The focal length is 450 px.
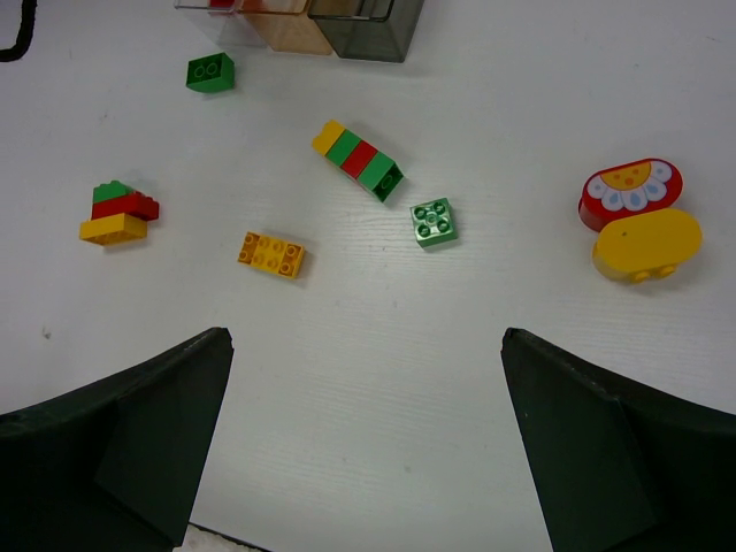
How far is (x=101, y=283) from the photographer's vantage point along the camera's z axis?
0.51m

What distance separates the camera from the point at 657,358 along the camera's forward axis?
0.31m

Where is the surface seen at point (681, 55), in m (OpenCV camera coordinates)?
(0.246, -0.170, 0.347)

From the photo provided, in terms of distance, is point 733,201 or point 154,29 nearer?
point 733,201

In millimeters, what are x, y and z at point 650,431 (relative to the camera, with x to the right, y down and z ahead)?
(45, 25, 70)

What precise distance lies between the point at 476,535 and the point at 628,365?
16.6cm

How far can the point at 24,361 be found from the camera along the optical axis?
0.52 metres

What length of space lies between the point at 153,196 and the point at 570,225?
1.406 feet

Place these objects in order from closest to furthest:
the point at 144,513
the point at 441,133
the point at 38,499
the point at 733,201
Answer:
the point at 38,499 < the point at 144,513 < the point at 733,201 < the point at 441,133

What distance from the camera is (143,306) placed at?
479mm

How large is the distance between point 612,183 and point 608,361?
12.7cm

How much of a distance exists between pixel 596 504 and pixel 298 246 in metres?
0.35

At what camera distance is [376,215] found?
0.41 metres

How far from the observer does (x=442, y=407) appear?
0.36 meters

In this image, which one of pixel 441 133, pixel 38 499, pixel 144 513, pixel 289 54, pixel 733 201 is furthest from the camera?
pixel 289 54

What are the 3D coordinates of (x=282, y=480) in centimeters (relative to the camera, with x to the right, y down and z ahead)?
(-7.1, 17.8, 38.9)

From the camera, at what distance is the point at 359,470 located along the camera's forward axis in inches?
14.51

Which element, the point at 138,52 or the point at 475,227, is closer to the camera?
the point at 475,227

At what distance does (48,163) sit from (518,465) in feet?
2.11

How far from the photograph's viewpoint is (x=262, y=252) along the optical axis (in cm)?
42.1

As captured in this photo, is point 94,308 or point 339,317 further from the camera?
point 94,308

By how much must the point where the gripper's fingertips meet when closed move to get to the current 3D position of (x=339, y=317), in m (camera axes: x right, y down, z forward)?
(-0.021, 0.018, 0.252)

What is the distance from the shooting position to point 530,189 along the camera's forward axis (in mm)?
367

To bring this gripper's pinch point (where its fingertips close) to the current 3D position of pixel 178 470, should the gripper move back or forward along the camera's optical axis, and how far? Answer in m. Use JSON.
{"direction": "back", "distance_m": 0.038}

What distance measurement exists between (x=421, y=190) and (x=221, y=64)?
0.900 ft

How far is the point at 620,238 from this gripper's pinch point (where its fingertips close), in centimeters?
24.2

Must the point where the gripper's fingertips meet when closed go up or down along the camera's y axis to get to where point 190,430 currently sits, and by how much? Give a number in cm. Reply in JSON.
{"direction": "down", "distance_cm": 2.0}
